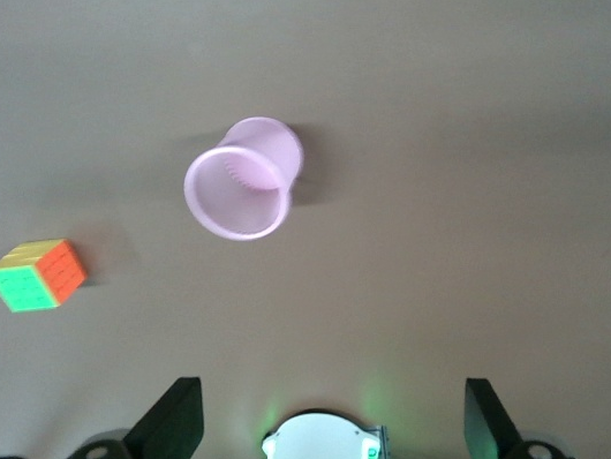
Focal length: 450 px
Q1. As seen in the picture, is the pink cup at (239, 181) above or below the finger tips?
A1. In the picture, the pink cup at (239, 181) is above the finger tips.

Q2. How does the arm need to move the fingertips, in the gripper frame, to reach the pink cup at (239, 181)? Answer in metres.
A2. Head 0.124 metres to the left, 0.095 metres up and 0.332 metres forward.

